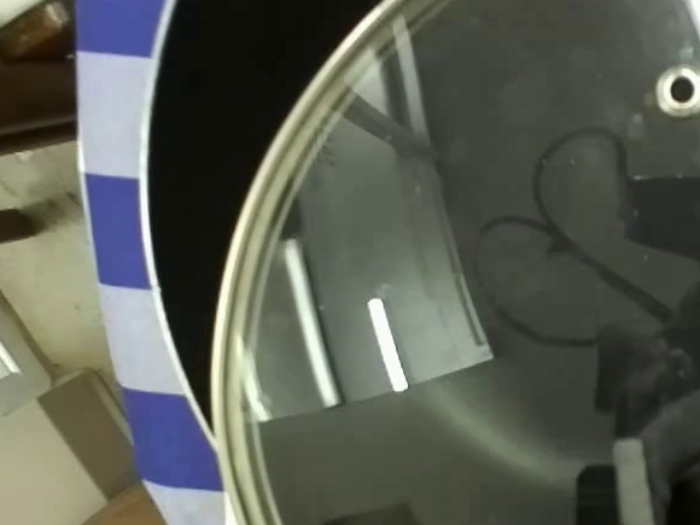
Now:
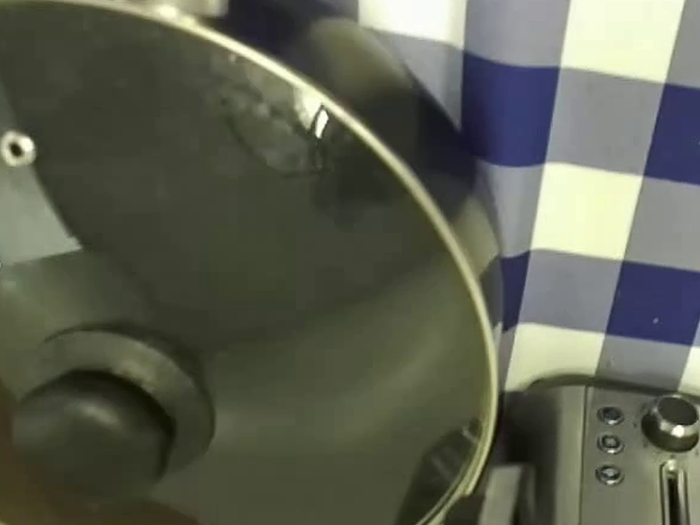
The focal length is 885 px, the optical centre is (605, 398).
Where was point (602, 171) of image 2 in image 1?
out of view
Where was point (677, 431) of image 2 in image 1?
out of view
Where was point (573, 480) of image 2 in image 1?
out of view
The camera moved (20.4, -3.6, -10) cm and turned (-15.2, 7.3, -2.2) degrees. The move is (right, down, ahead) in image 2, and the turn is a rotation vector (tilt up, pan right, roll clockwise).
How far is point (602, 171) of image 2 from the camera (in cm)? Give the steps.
Match in image 1: out of view, so can't triangulate
Estimated depth: about 38.3 cm
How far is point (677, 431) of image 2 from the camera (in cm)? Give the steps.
Match in image 1: out of view, so can't triangulate
Estimated depth: about 39.8 cm
